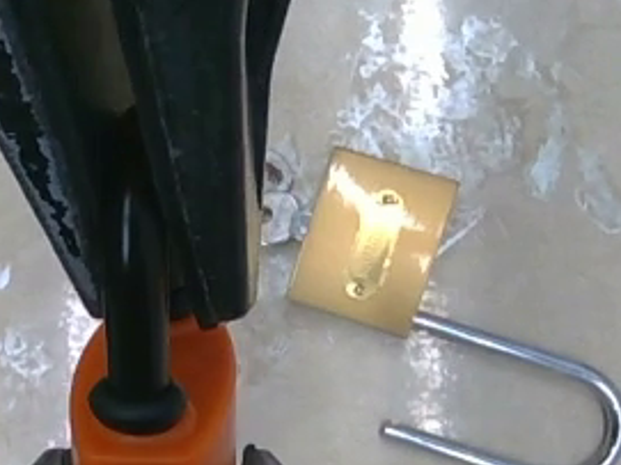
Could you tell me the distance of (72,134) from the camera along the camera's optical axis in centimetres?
8.4

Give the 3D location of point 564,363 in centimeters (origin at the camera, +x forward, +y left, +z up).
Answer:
(32.3, -8.7, -4.6)

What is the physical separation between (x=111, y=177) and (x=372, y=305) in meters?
0.234

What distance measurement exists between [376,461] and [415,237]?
8.1cm

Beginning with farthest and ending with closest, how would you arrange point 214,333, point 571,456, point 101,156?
point 571,456 > point 214,333 > point 101,156

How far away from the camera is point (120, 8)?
7.4 centimetres

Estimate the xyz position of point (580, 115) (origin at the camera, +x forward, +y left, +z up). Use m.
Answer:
(0.340, -0.093, 0.039)

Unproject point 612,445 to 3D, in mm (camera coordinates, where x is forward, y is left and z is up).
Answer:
(321, -103, -74)

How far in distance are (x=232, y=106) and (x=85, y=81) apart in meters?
0.015

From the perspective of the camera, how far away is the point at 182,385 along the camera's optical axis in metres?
0.102

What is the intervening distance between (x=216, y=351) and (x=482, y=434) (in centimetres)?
23.5

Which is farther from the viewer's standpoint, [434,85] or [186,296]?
[434,85]

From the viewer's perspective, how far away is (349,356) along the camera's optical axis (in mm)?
331

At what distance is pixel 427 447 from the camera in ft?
1.059

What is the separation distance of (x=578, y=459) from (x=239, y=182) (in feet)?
0.885

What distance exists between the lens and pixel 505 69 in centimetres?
34.3

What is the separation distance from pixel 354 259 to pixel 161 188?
23.4 centimetres

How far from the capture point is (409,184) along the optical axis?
0.324 metres

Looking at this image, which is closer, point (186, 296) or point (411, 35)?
point (186, 296)

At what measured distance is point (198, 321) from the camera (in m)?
0.102

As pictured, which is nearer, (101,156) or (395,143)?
(101,156)

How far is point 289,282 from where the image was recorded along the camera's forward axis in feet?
1.057

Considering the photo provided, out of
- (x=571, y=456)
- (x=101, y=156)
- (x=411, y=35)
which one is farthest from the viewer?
(x=411, y=35)
